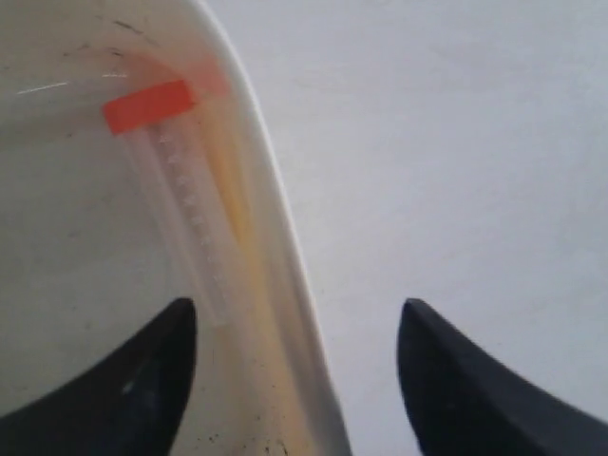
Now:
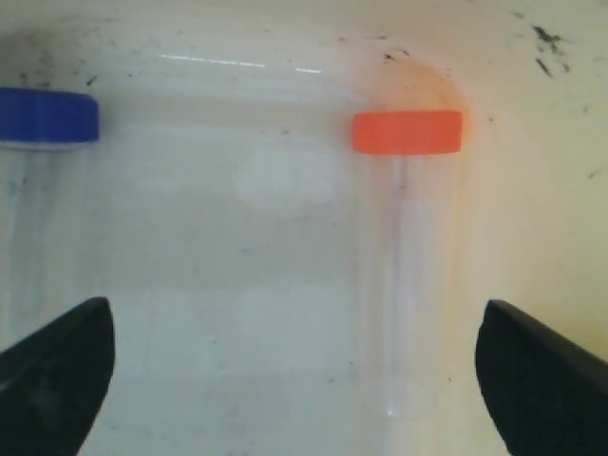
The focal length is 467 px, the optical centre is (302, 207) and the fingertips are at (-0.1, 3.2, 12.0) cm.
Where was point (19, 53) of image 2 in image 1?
out of view
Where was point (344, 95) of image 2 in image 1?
[113, 88]
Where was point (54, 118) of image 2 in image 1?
out of view
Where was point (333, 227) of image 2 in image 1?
[137, 196]
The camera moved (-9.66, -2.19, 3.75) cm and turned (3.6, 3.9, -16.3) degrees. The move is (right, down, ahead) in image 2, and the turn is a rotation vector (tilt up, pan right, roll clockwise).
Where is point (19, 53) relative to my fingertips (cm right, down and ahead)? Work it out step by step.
Same point in image 1: out of view, so can't triangulate
Depth by eye ~ 13.7 cm
Right of the camera = (x - centre x) * depth / focal length = (19 - 302) * 13.7 / 467 = -8.3 cm
Down from the camera = (y - centre y) * depth / focal length = (53 - 207) * 13.7 / 467 = -4.5 cm
From the fingertips = (right, down, depth) - fingertips = (-8.3, -4.5, 13.7) - (-0.1, 3.2, 12.0) = (-8.2, -7.7, 1.7) cm
Between the fingers? no
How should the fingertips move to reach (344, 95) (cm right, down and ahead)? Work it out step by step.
Same point in image 1: (113, 88)
Lens distortion: small
With the camera's turn undone = (113, 88) rotated by (-3.6, -3.9, 16.3) degrees = (117, 63)
Disparity in x = 117 - 344 = -227 px
Pixels from centre = 117 - 302 = -185 px
Depth = (focal length * move right - pixels from centre * move ahead) / disparity = (467 * (-9.66) - (-185) * 3.75) / (-227) = (-4511.22 - (-693.75)) / (-227) = -3817.47 / (-227) = 16.8 cm
Right of the camera = (x - centre x) * depth / focal length = (344 - 302) * 16.8 / 467 = 1.5 cm
Down from the camera = (y - centre y) * depth / focal length = (95 - 207) * 16.8 / 467 = -4.0 cm
From the fingertips = (right, down, depth) - fingertips = (1.5, -4.0, 16.8) - (-0.1, 3.2, 12.0) = (1.6, -7.2, 4.8) cm
Between the fingers? no
